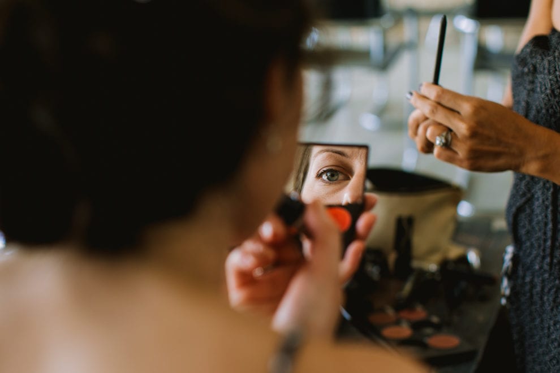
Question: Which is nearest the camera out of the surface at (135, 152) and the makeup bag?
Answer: surface at (135, 152)

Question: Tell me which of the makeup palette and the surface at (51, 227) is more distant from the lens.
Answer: makeup palette

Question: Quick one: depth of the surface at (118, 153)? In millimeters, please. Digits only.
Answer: 673

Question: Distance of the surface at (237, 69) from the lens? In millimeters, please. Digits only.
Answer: 688

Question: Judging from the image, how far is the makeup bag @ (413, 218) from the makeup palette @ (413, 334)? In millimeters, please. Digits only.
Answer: 271

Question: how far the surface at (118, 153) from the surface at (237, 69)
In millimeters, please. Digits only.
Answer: 113

